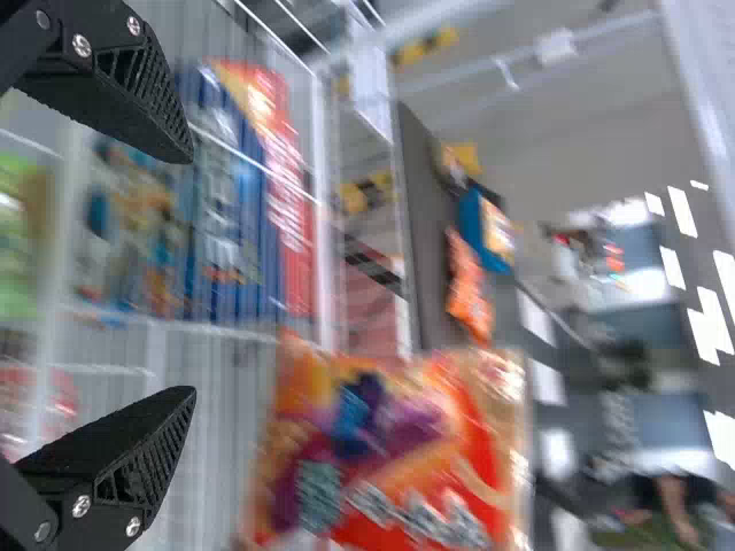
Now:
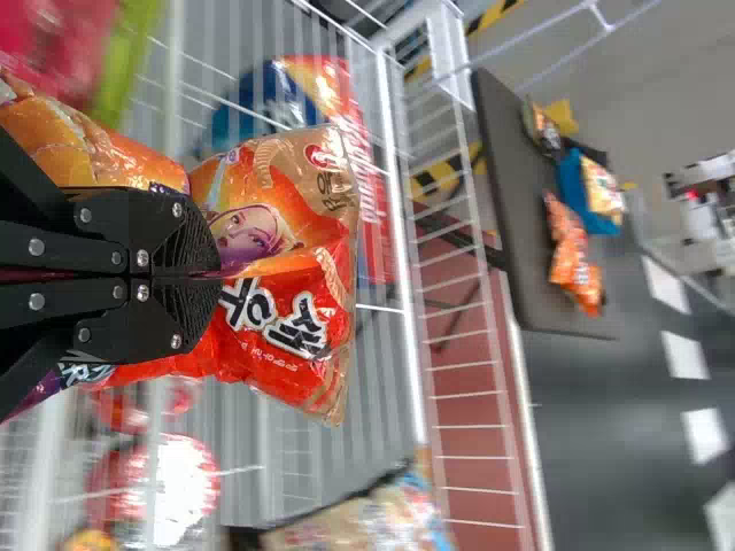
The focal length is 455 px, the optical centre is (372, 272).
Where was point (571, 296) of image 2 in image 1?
[463, 327]
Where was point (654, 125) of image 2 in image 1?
[542, 178]
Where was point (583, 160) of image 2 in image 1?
[482, 200]
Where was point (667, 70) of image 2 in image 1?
[558, 132]
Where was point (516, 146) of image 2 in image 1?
[426, 180]
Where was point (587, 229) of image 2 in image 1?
[481, 264]
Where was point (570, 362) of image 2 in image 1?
hidden
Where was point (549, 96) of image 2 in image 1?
[457, 136]
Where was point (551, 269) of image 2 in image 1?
[447, 299]
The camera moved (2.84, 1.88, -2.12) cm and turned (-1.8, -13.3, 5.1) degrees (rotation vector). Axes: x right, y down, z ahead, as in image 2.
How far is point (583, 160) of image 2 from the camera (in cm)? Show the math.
In image 1: (482, 200)
Lens distortion: small
Corrected for the turn = (482, 200) rotated by (1.8, 13.3, -5.1) degrees = (595, 163)
Parallax in x = 595 - 583 = 12 px
Pixels from centre = 595 - 372 = 223 px
Depth = (focal length * move right - pixels from centre * move ahead) / parallax = (455 * 2.84 - 223 * (-2.12)) / 12 = (1292.2 - (-472.76)) / 12 = 1764.96 / 12 = 147.1 cm
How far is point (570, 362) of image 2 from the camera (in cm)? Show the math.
In image 1: hidden, so can't triangulate
Depth by eye: about 312.7 cm
